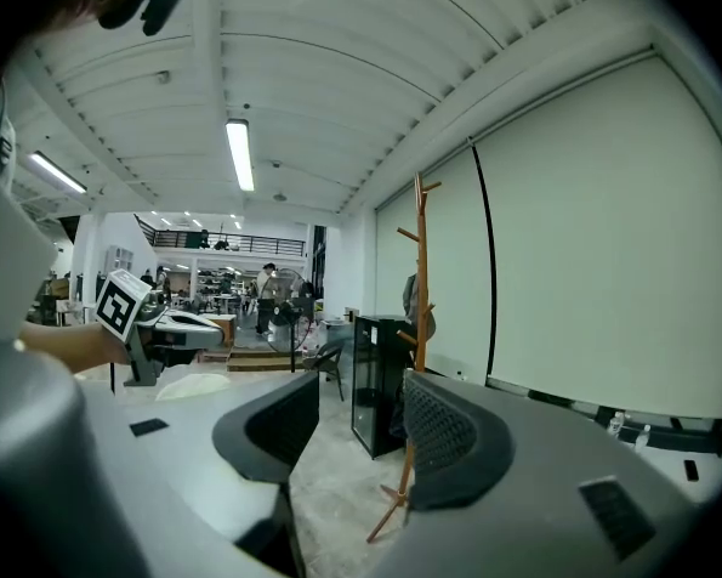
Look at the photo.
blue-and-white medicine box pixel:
No blue-and-white medicine box visible
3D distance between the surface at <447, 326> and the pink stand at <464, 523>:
Not in the image
